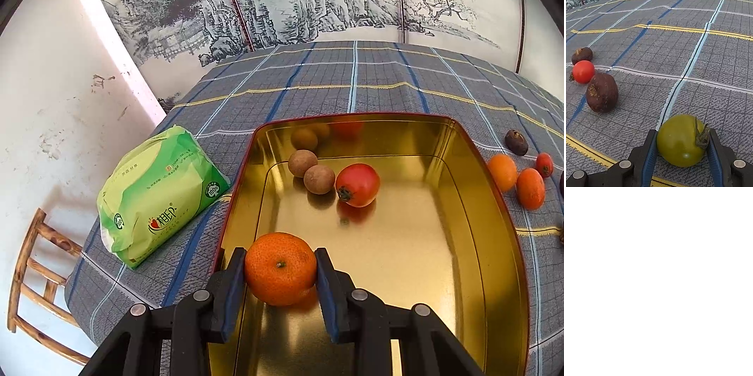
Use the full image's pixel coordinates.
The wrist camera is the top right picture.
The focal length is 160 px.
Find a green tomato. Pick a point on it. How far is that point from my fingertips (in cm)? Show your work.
Where the fingertips would meet: at (682, 136), depth ~ 12.9 cm
Green tomato: at (680, 140), depth ~ 10.2 cm
Forward = object depth - fingertip depth = 10.2 - 12.9 = -2.7 cm
Right of the fingertips ~ -0.1 cm
Down from the fingertips ~ -0.5 cm
Total distance = sqrt(forward**2 + right**2 + down**2) = sqrt((-2.7)**2 + (-0.1)**2 + (-0.5)**2) = 2.7 cm
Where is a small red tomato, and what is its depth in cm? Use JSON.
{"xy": [583, 72], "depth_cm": 17.2}
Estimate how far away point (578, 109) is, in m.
0.16
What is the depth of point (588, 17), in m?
0.39
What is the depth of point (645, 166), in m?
0.08
